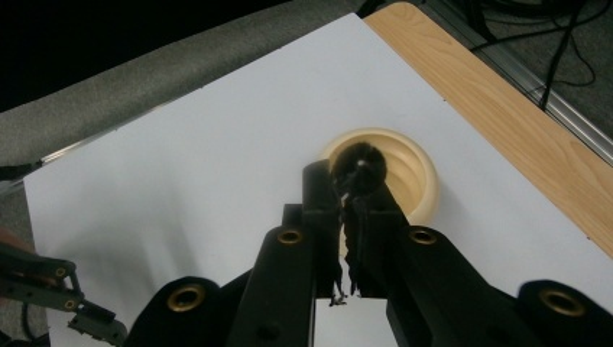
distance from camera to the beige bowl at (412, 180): 286 mm
